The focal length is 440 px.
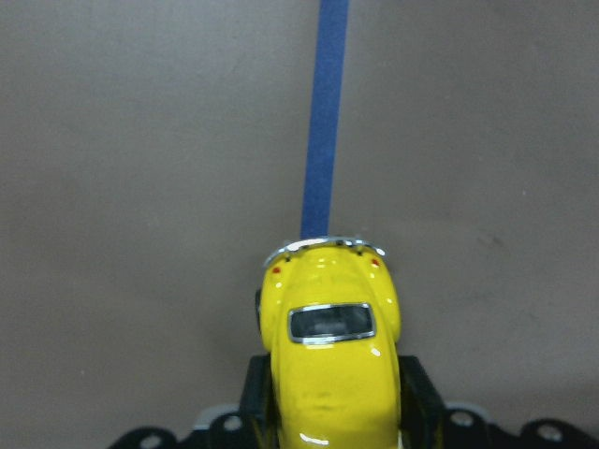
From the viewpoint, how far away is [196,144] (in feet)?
0.535

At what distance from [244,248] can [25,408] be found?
0.364ft

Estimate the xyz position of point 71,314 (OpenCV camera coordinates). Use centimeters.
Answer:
(-9.0, 3.5, 17.0)

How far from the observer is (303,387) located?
4.87 inches

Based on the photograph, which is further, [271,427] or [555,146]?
[555,146]

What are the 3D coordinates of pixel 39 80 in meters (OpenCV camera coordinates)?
(-0.098, -0.054, 0.162)

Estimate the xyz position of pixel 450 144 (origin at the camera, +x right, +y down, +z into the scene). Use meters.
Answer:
(0.055, -0.030, 0.160)

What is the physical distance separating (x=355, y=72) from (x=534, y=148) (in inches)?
2.82

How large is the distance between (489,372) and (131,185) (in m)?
0.155

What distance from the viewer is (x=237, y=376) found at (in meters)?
0.170

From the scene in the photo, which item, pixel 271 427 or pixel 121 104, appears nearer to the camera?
pixel 271 427

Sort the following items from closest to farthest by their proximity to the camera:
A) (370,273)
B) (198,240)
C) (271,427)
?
(271,427) → (370,273) → (198,240)

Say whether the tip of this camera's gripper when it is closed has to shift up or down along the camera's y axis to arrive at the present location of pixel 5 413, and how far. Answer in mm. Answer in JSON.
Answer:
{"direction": "down", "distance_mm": 19}

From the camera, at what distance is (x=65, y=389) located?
17.3 centimetres

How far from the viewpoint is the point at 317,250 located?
15.1 centimetres

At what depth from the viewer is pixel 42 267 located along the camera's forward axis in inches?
6.64

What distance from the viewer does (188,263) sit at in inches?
6.57

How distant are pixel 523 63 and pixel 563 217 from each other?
0.059m

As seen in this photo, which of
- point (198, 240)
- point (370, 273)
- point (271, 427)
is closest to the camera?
point (271, 427)

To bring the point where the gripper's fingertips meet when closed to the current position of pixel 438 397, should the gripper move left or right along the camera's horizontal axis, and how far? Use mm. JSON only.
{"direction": "right", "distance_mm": 27}

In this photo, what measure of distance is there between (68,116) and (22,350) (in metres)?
0.094

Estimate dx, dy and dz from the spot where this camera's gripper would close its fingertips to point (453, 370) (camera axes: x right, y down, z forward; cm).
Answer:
(4.7, -0.1, 0.8)

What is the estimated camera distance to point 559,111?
0.158 m

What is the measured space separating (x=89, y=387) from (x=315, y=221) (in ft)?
0.367

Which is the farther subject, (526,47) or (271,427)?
(526,47)

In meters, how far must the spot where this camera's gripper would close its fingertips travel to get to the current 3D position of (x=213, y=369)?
0.047

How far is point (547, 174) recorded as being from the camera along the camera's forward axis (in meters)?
0.160
